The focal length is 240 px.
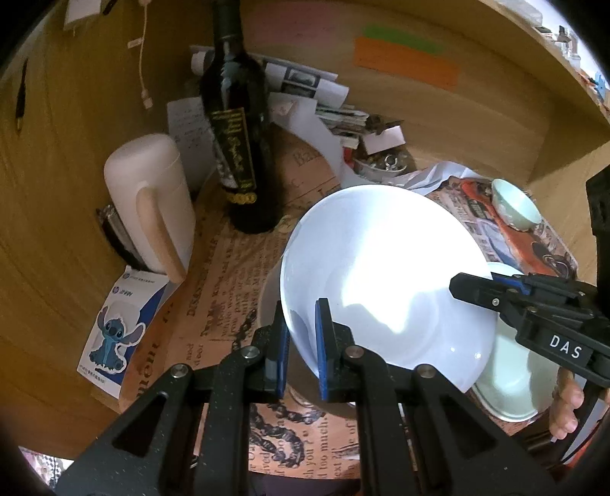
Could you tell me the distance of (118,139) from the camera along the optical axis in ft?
0.533

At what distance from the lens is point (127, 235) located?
19.9cm

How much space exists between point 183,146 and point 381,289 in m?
0.284

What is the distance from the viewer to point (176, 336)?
186 millimetres

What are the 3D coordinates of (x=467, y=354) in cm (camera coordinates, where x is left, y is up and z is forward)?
(-10.5, -7.0, 11.3)

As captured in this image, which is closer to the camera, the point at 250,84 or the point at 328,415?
the point at 328,415

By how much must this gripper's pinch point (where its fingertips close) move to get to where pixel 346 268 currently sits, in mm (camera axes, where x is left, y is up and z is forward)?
(-29, 20, 31)

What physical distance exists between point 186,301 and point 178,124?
0.211 metres

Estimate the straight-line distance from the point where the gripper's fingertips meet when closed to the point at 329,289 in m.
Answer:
0.027

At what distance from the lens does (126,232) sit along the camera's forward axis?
0.196 metres

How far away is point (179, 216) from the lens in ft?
0.647

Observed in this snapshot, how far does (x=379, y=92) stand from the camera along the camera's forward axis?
0.346 meters

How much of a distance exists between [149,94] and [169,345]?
27.2 cm

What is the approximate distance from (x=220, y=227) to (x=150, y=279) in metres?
0.119

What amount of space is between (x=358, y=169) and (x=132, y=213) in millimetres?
330

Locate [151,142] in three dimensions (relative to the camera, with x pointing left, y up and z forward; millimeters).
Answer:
(137, 93, 161)

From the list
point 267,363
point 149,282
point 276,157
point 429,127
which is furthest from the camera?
point 429,127

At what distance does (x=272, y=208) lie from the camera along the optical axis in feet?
0.934

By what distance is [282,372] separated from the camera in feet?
0.230

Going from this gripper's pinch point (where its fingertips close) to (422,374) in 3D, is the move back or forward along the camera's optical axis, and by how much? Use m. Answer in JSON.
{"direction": "back", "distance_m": 0.069}

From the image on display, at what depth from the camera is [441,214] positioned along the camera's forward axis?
153mm

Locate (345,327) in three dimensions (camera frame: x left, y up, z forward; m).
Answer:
(-0.017, -0.034, 0.094)

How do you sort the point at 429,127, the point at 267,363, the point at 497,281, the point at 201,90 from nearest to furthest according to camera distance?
the point at 267,363, the point at 497,281, the point at 201,90, the point at 429,127

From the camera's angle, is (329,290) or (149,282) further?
(149,282)

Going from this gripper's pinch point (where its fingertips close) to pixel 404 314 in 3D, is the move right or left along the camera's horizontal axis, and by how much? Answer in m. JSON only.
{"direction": "right", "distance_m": 0.071}

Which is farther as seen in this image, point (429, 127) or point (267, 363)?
point (429, 127)

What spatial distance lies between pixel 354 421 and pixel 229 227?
0.265 meters
